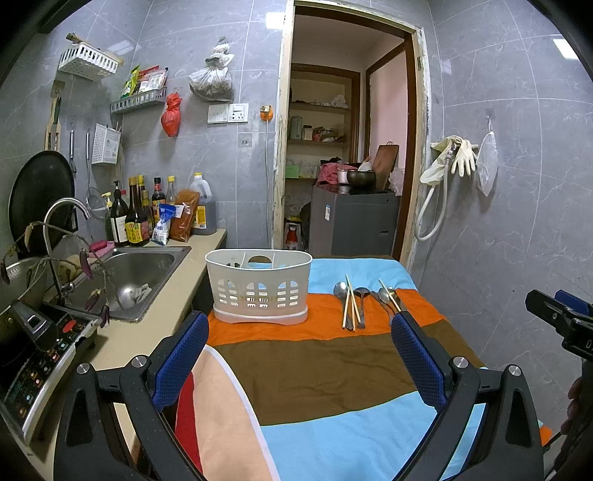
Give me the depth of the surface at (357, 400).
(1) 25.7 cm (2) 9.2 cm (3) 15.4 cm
(1) 25.7 cm
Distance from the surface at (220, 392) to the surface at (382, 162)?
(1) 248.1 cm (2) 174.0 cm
(2) 174.0 cm
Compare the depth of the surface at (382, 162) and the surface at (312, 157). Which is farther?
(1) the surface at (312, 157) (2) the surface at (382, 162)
(1) the surface at (312, 157)
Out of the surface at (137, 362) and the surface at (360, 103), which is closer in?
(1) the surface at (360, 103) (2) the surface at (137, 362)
(2) the surface at (137, 362)
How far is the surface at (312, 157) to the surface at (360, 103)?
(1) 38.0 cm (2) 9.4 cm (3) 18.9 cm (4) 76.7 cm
(4) 76.7 cm
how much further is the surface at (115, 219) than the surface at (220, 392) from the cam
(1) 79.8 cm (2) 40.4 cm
(2) 40.4 cm
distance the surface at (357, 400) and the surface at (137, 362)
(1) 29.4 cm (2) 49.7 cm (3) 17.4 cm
(1) 29.4 cm
